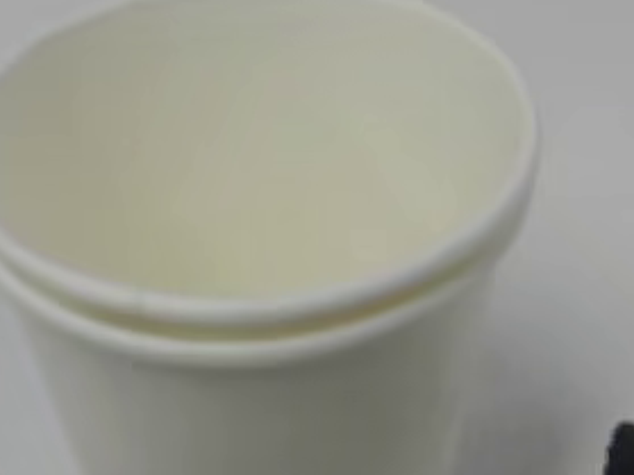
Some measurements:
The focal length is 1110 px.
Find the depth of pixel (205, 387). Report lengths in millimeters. Around 120 millimeters
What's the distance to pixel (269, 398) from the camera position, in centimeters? Around 12.1 centimeters
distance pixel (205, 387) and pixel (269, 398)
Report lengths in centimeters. Around 0.7 centimeters
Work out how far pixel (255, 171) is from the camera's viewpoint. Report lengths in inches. Around 6.7 inches
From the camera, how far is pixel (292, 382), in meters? Around 0.121 meters
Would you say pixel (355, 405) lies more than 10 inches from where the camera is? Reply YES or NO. NO
